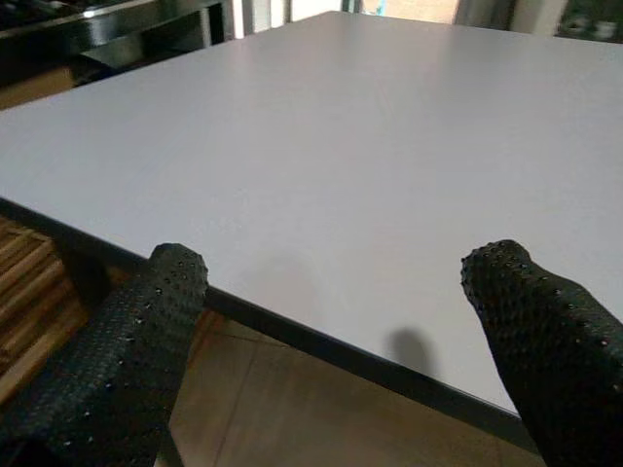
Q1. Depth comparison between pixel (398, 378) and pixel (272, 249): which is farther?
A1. pixel (272, 249)

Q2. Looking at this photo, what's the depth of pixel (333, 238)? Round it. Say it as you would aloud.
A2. eight inches

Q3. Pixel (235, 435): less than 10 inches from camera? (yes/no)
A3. no

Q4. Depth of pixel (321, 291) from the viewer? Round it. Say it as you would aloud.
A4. seven inches

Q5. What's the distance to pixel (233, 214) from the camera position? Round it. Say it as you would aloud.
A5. eight inches

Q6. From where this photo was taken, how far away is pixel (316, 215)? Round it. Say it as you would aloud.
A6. nine inches

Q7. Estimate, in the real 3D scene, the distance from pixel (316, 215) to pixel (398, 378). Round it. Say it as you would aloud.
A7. four inches

